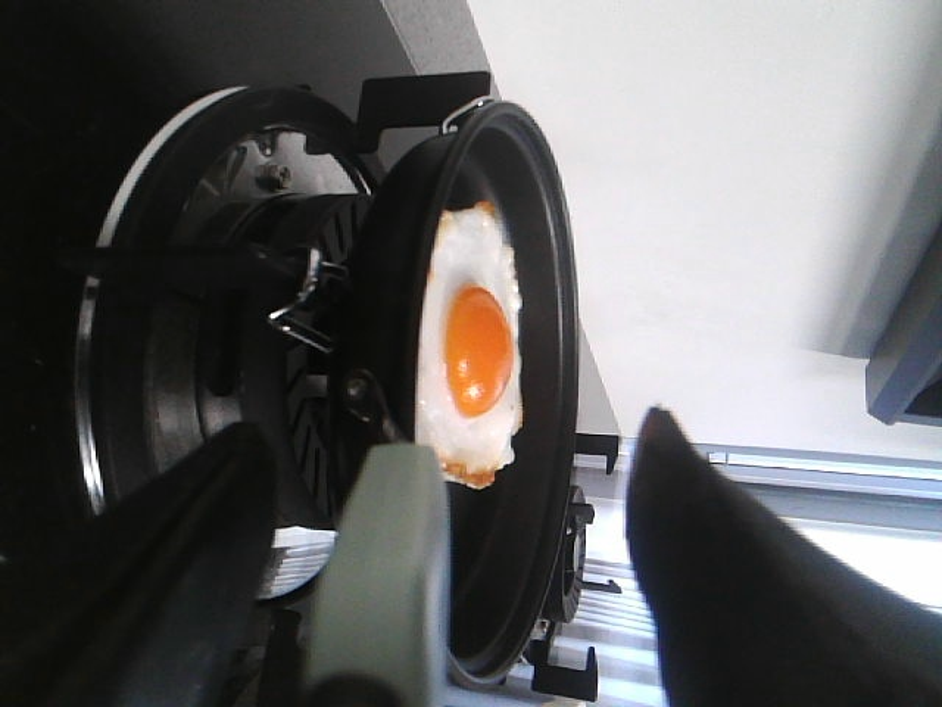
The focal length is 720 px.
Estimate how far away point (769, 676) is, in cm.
7.6
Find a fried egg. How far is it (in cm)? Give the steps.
Pixel: (468, 405)
Edges: (468, 209), (468, 485)
Apparent size = 485 - 209 = 276 px
Actual size: about 9.0 cm
Distance = focal length * actual size / apparent size = 720 * 9.0 / 276 = 23.5 cm
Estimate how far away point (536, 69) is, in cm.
46.5
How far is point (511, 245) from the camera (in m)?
0.269
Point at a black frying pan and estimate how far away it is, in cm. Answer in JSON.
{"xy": [508, 523], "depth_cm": 26.9}
